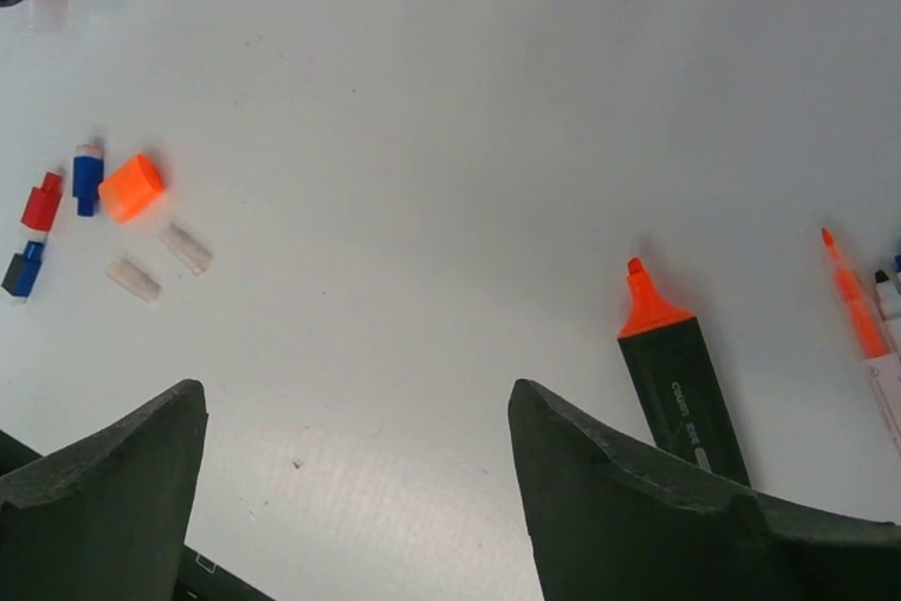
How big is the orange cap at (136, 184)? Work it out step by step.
True size ~ 3.6 cm
Endpoints: (106, 208), (156, 169)
Size in the image = sqrt((156 - 106)**2 + (208 - 169)**2) = 63 px
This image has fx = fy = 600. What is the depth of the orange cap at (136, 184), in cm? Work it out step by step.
Depth = focal length * true size / size in the image = 600 * 3.6 / 63 = 34.3 cm
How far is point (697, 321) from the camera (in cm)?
21.3
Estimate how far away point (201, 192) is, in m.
0.32
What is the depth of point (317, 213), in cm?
28.8
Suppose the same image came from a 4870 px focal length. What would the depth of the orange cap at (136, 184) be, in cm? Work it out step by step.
Depth = focal length * true size / size in the image = 4870 * 3.6 / 63 = 278.3 cm
